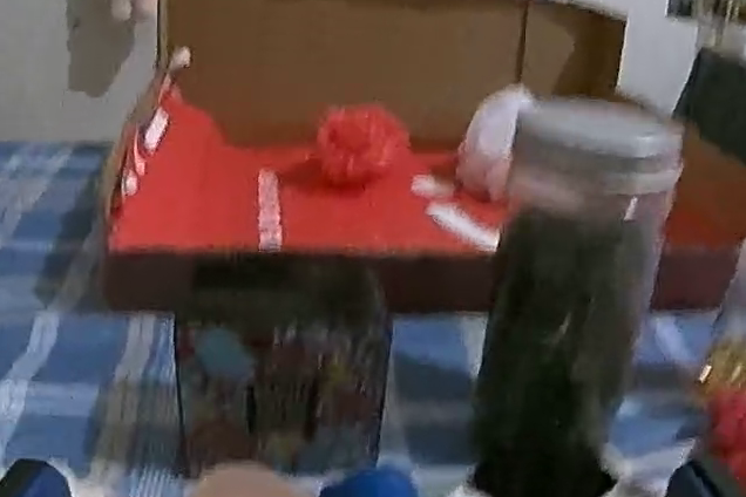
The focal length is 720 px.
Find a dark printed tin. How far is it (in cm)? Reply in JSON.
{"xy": [283, 367], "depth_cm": 22.5}
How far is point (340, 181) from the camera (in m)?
0.511
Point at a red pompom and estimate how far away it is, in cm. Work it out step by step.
Pixel: (359, 144)
Opposite edges: (360, 106), (360, 188)
Apparent size = 188 - 106 = 82 px
Real size ≈ 5.7 cm
Depth = focal length × real size / apparent size = 720 × 5.7 / 82 = 50.0 cm
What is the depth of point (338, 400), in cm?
23.5
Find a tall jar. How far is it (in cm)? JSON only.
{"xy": [570, 303], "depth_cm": 22.8}
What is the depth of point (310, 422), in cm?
23.7
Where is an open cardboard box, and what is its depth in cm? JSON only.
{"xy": [400, 45], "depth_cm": 54.9}
